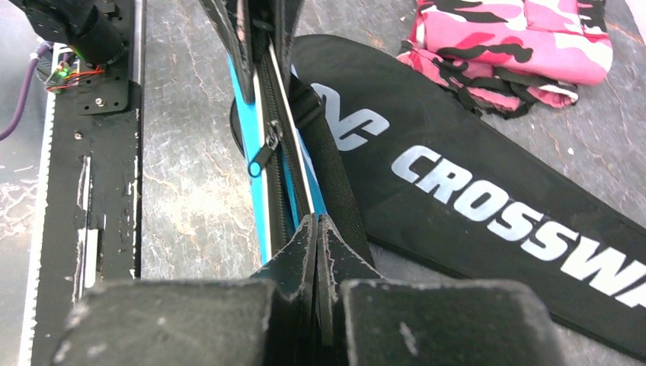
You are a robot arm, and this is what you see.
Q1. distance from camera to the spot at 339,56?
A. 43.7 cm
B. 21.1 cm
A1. A

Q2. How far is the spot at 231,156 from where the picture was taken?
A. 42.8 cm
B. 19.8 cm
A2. A

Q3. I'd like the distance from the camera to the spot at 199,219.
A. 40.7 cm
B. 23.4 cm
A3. A

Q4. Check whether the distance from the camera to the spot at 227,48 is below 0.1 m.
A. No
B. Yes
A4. A

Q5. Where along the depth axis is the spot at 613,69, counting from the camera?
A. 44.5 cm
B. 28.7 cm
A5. A

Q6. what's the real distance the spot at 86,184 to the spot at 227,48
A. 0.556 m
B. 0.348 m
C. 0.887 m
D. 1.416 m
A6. B

